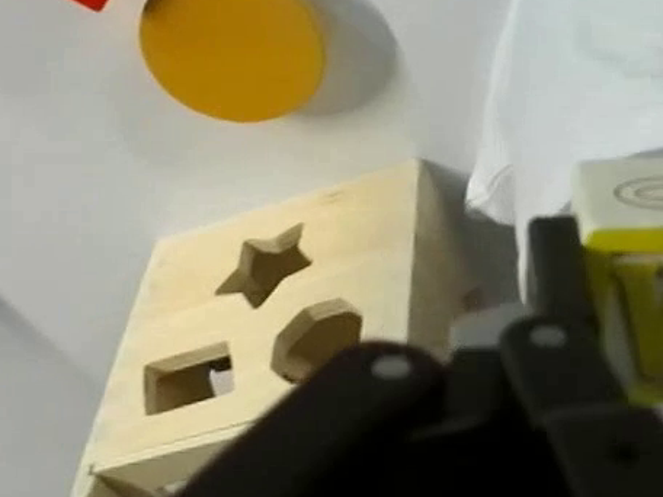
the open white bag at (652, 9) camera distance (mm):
287
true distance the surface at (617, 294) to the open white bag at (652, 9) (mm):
160
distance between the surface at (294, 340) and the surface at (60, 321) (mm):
189
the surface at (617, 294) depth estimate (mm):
154
